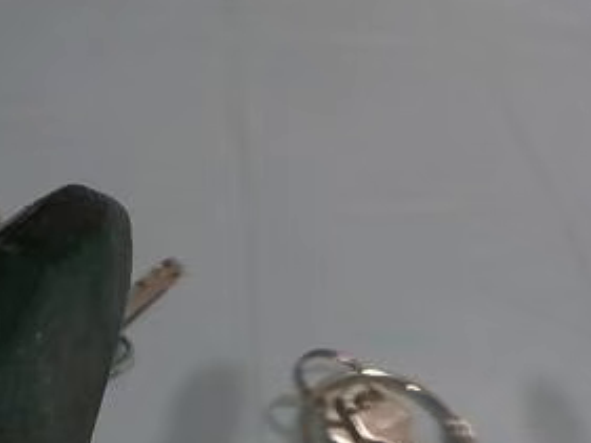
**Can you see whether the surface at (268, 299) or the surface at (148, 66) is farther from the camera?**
the surface at (148, 66)

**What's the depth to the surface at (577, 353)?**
21.8 cm

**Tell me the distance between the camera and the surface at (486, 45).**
36.6 cm

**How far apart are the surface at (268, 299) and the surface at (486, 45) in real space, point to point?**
20.3 cm

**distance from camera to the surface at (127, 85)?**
28.0 cm

